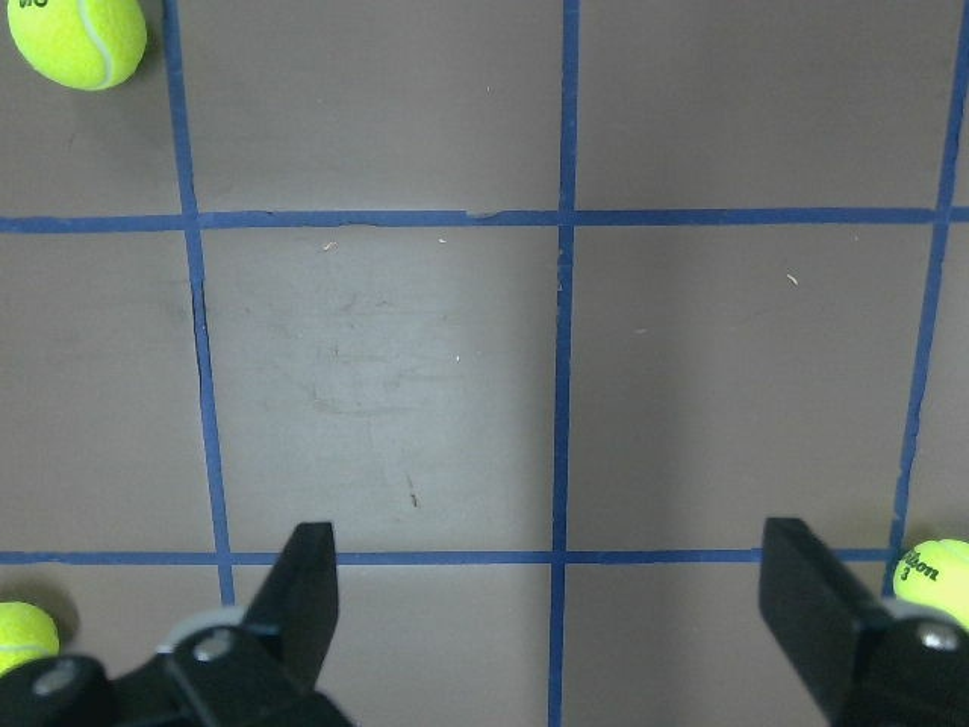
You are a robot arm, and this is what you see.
To get my fingers lined up with the yellow-green ball located at (85,44), which way and how far do I move sideways?
(A) left by 9.4 inches
(B) right by 9.4 inches
-> A
Is the yellow-green ball located at (85,44) still farther away than 5.5 inches along the line the tool tip is pointing?
(A) No
(B) Yes
-> B
Need the vertical delta between the gripper's pointing axis and the yellow-green ball located at (85,44) in end-effector coordinates.
(A) up by 6.3 inches
(B) down by 6.3 inches
-> A
